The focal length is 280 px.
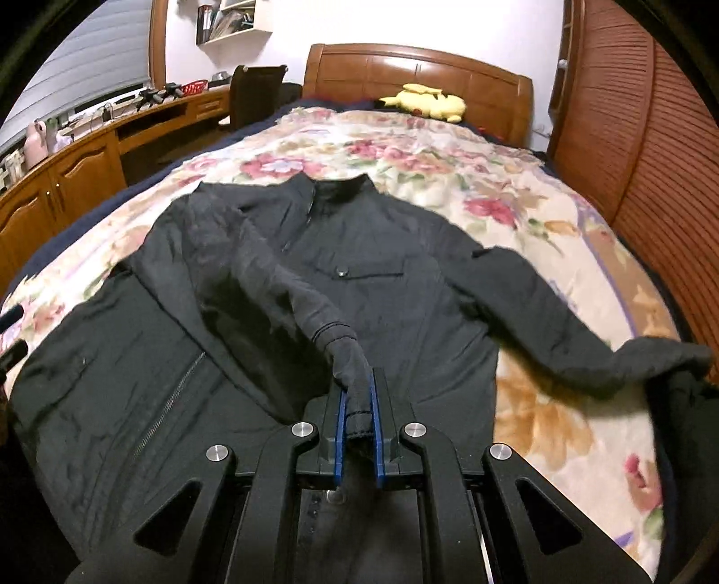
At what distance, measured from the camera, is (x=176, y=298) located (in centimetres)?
27.8

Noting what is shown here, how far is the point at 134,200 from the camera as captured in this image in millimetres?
519

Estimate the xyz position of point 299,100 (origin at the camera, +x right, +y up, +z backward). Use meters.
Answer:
(-0.354, 1.218, -1.293)

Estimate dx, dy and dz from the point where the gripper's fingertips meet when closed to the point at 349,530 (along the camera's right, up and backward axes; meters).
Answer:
(-0.008, -0.115, -0.013)

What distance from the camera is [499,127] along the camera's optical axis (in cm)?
125.7

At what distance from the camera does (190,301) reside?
27.7cm

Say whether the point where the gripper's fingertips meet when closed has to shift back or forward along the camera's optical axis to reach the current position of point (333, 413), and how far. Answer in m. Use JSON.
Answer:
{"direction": "back", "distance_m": 0.041}

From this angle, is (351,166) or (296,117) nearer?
(351,166)

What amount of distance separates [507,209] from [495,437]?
52.7cm

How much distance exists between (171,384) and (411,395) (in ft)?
0.70

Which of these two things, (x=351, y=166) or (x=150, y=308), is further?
(x=351, y=166)

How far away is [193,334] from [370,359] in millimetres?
181

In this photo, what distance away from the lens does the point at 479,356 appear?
0.822 ft

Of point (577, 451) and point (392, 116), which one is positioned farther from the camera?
point (392, 116)

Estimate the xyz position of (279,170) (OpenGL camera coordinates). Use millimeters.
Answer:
(-197, 334, -611)

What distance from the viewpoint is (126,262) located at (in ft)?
1.01

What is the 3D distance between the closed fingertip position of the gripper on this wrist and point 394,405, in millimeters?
41

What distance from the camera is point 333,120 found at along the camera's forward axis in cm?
114.4

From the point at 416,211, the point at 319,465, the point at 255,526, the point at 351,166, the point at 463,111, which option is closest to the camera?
the point at 255,526

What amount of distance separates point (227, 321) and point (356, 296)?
0.458 ft

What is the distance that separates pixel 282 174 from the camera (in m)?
0.59

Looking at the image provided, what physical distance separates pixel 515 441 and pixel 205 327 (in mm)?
321

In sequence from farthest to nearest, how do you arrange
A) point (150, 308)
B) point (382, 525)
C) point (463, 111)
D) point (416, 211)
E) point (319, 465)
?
point (463, 111) > point (416, 211) > point (150, 308) > point (382, 525) > point (319, 465)

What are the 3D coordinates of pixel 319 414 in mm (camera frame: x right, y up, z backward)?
(-13, -36, -87)

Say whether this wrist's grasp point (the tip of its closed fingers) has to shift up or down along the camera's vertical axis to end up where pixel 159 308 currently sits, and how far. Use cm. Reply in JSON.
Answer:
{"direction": "up", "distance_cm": 3.3}

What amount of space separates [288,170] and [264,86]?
90.7cm

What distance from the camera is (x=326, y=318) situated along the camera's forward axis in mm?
145
